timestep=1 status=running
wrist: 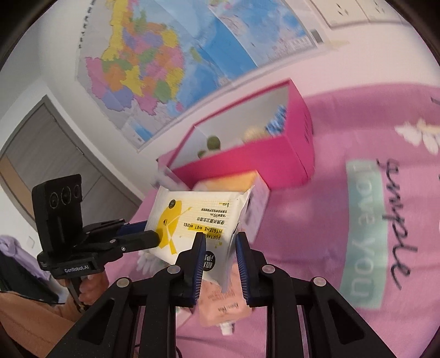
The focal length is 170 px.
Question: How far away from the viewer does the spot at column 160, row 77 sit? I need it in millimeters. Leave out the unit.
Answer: 381

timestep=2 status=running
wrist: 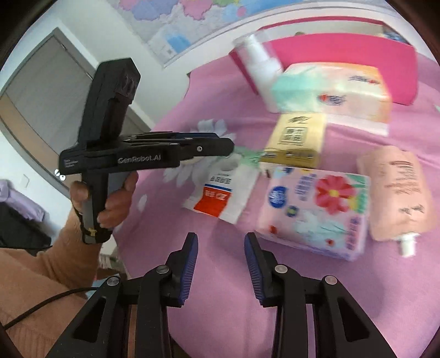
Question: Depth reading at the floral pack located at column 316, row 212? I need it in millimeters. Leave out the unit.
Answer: 87

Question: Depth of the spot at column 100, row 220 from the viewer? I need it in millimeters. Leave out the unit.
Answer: 150

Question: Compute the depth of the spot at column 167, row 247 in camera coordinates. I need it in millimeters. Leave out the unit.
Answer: 172

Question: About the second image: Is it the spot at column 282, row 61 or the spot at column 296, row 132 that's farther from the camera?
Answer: spot at column 282, row 61

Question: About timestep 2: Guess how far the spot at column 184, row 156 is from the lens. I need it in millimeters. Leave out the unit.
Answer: 140

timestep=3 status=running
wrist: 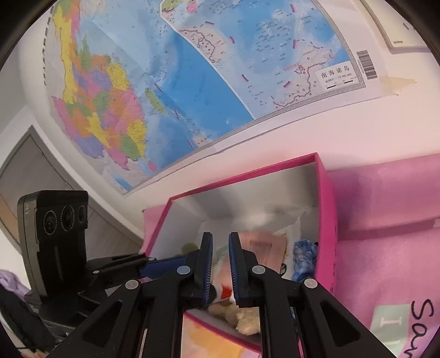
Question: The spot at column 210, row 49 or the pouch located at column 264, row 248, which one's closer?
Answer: spot at column 210, row 49

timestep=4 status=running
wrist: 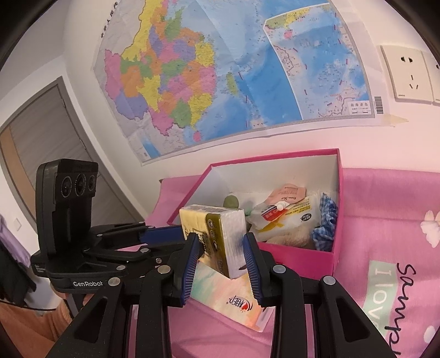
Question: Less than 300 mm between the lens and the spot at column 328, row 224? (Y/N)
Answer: Y

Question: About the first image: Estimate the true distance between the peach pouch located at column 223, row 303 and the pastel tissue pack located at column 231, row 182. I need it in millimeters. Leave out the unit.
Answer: 159

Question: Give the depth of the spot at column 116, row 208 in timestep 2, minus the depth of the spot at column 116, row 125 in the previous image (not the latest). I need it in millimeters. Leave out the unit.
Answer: -135

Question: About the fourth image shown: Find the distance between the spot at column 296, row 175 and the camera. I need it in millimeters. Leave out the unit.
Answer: 295

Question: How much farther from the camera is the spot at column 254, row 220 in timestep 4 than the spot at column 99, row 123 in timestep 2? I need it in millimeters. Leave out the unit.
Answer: 175

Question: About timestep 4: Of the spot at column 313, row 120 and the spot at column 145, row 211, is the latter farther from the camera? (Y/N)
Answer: Y

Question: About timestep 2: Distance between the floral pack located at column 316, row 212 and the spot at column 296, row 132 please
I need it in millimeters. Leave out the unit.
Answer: 82

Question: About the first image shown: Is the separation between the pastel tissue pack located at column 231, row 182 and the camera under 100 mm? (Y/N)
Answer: N

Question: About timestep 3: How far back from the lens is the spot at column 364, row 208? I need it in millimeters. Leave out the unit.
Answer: 148

